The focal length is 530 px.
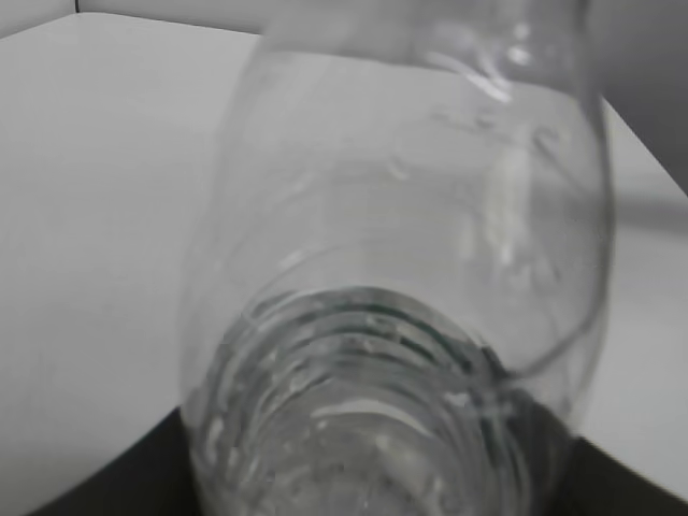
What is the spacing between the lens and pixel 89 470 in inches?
6.33

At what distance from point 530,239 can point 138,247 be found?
19.2cm

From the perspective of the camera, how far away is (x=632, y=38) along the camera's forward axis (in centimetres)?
43.8

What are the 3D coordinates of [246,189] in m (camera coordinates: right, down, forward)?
(-0.054, -0.029, 0.285)

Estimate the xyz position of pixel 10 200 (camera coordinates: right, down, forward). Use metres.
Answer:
(-0.162, -0.020, 0.256)

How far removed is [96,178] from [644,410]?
27.8 cm

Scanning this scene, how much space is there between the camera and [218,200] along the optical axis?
0.916 feet

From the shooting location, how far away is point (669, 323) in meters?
0.24

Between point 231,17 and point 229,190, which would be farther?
point 231,17

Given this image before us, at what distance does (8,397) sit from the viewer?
0.18 m

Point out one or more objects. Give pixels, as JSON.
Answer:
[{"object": "clear bottle", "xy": [398, 321]}]

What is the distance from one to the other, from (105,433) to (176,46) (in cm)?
37.3

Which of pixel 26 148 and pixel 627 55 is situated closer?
pixel 26 148

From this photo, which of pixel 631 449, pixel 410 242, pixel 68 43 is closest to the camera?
pixel 631 449

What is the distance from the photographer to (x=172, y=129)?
0.34 metres

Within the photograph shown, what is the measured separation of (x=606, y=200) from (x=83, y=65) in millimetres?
378

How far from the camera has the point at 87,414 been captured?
176mm

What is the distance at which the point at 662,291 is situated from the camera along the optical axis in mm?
256
